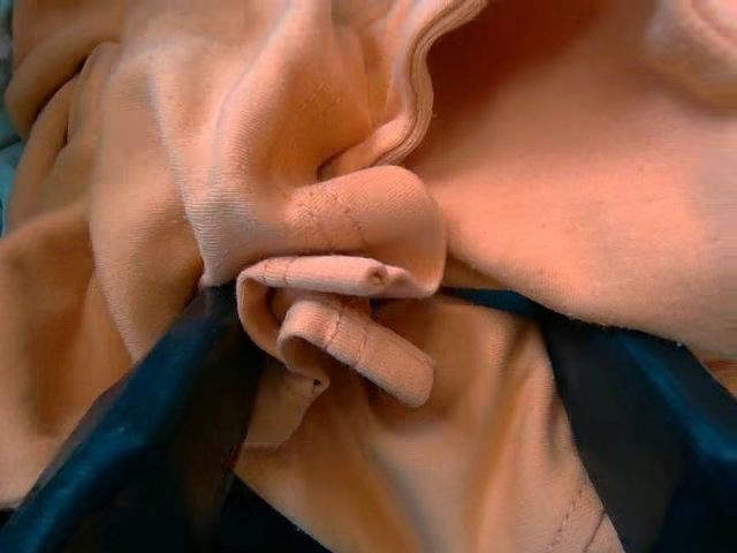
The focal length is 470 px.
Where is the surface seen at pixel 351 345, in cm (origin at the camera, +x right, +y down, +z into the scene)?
(-0.3, 1.1, 7.0)

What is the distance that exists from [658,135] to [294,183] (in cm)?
5.7

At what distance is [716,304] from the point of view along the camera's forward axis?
0.063m

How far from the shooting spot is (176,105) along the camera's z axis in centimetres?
7.8

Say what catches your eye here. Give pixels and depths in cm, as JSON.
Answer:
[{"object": "orange cloth", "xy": [347, 230], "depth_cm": 7.0}]

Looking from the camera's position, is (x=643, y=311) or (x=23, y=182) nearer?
(x=643, y=311)

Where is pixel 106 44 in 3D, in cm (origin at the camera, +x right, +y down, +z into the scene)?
(-7.0, -6.0, 12.3)

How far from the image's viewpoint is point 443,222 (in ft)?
0.270

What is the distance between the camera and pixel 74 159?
106 mm

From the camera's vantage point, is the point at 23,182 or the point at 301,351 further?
the point at 23,182

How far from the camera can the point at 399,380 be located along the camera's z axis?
0.243 ft

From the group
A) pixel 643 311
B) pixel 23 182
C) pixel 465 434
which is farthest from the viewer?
pixel 23 182

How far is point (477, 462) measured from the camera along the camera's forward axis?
3.38 inches

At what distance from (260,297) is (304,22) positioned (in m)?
0.045

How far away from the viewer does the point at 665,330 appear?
2.56 inches

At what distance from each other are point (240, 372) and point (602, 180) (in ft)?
0.214

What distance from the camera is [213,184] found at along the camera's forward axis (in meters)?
0.067

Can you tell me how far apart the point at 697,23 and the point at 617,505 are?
0.228 feet
